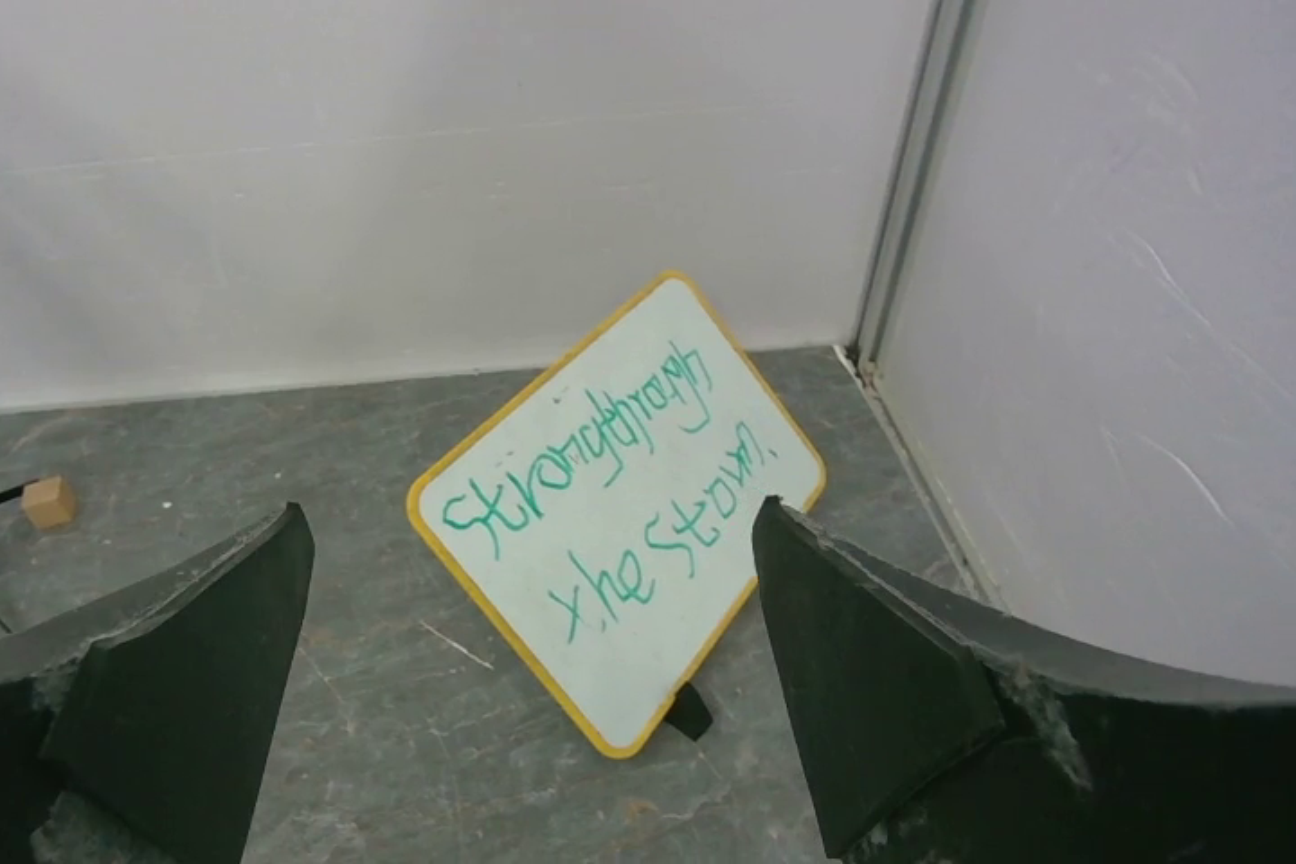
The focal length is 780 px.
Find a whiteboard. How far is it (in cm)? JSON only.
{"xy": [584, 512], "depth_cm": 49.3}
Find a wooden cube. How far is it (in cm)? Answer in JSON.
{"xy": [47, 503], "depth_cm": 65.6}
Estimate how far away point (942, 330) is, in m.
0.650
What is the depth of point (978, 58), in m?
0.571
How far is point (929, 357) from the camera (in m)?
0.671
